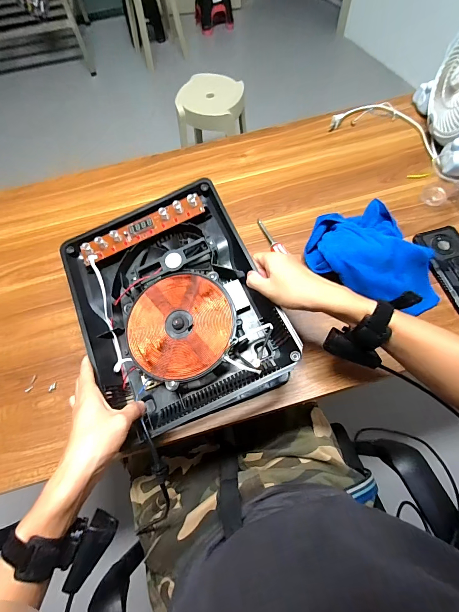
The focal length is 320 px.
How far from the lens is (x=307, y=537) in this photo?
38.7 centimetres

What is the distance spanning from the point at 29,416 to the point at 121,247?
29.7 centimetres

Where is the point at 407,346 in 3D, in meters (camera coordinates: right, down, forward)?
(0.202, 0.046, 0.358)

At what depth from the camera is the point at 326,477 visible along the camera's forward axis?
565mm

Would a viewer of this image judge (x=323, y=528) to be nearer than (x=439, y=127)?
Yes

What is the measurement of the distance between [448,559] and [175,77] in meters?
2.671

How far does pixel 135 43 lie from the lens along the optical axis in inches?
87.09

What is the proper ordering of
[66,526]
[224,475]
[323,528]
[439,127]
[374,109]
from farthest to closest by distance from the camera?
[374,109], [439,127], [224,475], [323,528], [66,526]

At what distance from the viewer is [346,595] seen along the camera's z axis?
0.897 feet

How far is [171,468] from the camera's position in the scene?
0.598 metres

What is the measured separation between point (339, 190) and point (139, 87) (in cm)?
215.8

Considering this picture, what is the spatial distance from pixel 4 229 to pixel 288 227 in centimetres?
58.6

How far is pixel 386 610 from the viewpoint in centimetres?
24.3

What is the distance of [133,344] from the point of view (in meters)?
0.443

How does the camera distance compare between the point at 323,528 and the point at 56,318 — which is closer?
the point at 323,528

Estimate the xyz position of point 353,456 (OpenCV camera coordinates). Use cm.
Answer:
(26.8, 32.5, 68.2)

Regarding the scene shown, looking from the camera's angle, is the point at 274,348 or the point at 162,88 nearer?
the point at 274,348

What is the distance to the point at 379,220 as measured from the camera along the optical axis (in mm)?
574

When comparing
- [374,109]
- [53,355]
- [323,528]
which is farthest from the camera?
[374,109]

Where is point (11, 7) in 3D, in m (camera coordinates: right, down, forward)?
(-1.326, -1.816, 1.923)

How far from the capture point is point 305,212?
0.628 metres

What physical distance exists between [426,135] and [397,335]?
0.585m

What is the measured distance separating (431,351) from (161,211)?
1.354ft
